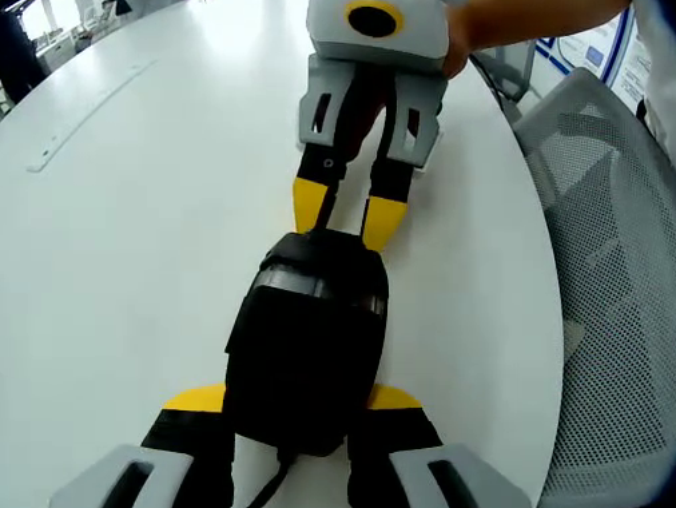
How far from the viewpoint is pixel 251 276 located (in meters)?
0.17

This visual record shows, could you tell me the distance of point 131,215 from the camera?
184mm

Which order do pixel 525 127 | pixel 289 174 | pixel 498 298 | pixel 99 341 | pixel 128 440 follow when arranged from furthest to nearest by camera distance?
pixel 525 127 → pixel 289 174 → pixel 498 298 → pixel 99 341 → pixel 128 440

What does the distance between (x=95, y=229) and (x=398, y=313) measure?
247 mm

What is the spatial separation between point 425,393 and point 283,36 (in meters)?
0.56

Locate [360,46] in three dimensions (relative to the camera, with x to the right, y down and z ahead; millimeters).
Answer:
(16, -109, 121)

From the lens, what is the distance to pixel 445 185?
232 millimetres

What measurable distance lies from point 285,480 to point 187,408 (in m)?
0.08

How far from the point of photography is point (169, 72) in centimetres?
31.4

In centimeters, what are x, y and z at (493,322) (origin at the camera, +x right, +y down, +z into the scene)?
(11.4, 4.8, 17.8)

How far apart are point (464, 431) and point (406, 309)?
0.303 ft

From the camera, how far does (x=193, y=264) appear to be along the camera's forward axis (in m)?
0.17

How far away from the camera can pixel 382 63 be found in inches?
5.48

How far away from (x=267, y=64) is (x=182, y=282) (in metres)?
0.33

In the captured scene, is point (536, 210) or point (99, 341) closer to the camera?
point (99, 341)

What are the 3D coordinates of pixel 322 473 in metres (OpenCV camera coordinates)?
(-0.004, 0.115, 0.116)

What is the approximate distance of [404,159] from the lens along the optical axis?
0.15 metres

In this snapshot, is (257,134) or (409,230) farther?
(257,134)

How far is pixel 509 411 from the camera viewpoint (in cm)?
14.9

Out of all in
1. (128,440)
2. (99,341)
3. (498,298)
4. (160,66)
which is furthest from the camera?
(160,66)

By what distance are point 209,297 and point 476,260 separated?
0.629 feet

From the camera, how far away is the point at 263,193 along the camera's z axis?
0.21m
